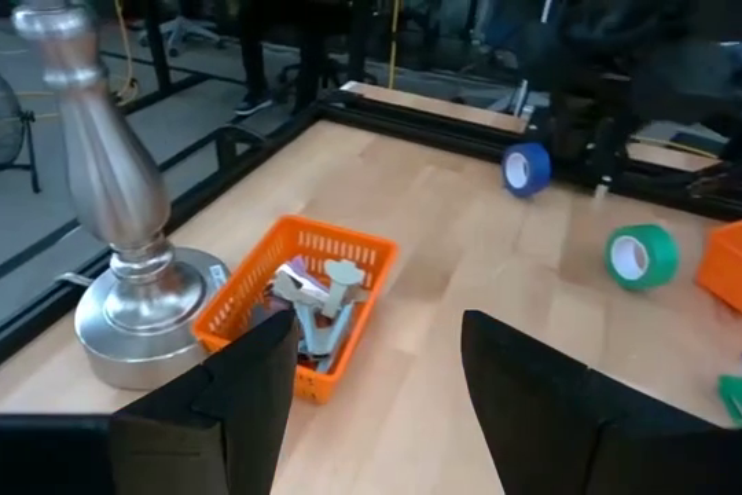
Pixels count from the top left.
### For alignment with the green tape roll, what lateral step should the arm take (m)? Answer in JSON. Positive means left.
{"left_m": -0.27}

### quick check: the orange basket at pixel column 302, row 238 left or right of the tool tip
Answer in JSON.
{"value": "left"}

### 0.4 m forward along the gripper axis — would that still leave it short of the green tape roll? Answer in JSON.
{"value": false}

